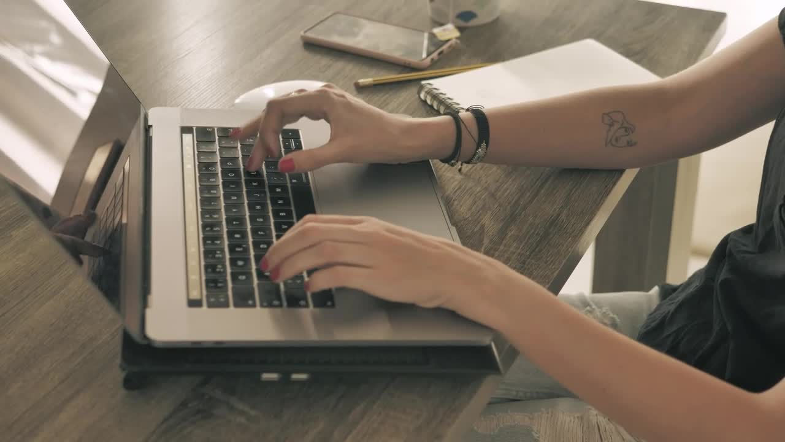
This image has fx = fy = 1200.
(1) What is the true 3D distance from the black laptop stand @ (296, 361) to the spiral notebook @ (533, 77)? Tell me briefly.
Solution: The distance is about 43.1 centimeters.
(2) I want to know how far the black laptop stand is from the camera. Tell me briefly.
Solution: Somewhere near 84.1 centimeters.
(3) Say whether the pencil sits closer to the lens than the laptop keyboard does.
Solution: nope
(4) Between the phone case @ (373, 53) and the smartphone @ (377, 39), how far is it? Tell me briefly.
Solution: Around 2.7 centimeters, point to point.
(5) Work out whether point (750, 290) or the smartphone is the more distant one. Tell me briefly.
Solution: That would be the smartphone.
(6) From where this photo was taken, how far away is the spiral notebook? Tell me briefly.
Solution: It's roughly 114.2 centimeters from the lens.
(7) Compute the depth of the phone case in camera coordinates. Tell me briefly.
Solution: Approximately 118.0 centimeters.
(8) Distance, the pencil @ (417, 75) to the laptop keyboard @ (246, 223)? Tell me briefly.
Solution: I'd say 30.2 centimeters.
